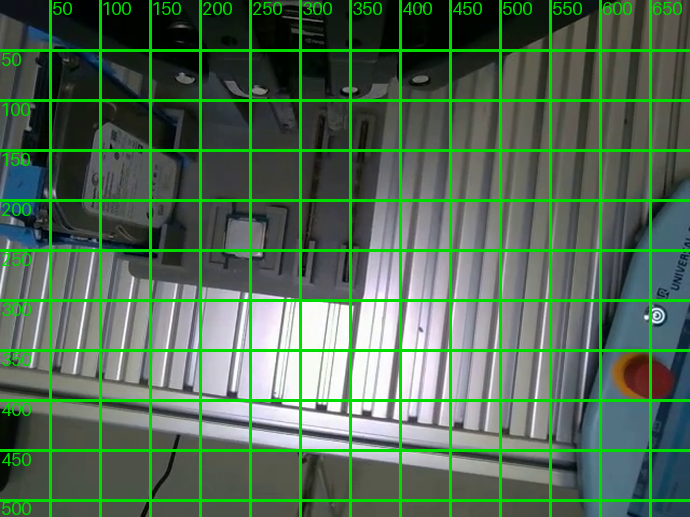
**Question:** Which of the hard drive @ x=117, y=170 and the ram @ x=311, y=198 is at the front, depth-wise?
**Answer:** the hard drive

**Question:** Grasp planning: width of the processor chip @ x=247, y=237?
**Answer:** 0.033 metres

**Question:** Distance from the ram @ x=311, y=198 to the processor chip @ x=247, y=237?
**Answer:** 0.064 metres

